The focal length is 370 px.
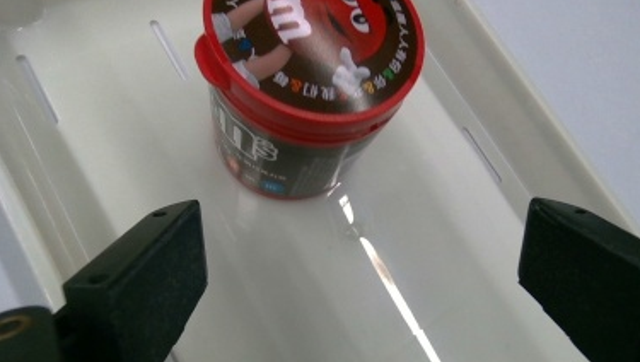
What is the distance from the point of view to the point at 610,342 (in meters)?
0.067

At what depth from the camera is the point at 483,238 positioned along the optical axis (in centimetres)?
18.5

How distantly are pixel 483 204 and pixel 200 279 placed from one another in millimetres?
154

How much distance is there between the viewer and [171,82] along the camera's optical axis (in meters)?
0.172

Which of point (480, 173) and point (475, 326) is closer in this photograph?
point (475, 326)

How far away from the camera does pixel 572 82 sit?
242mm

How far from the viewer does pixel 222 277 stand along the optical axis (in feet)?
0.495

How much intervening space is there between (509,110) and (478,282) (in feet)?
0.290

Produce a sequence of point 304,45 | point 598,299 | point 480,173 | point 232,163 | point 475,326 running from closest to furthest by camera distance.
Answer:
point 598,299 → point 304,45 → point 232,163 → point 475,326 → point 480,173

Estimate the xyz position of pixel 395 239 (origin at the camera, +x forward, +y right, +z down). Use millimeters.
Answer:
(174, 35, 28)

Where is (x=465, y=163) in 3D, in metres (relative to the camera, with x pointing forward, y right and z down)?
(0.197, 0.078, -0.010)

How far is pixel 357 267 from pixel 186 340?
75 millimetres

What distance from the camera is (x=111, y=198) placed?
0.493 ft

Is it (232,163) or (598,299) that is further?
(232,163)

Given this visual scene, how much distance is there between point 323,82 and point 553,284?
7.3cm

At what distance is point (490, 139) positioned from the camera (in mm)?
203

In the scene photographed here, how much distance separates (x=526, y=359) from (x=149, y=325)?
17.5 centimetres

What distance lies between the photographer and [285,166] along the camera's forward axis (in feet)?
0.413

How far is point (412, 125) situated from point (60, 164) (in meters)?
0.160

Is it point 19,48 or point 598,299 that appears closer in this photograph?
point 598,299

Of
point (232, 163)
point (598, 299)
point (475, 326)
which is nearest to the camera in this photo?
point (598, 299)

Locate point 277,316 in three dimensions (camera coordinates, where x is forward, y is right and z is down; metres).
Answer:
(0.151, -0.017, 0.056)

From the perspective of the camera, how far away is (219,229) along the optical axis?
15.6cm
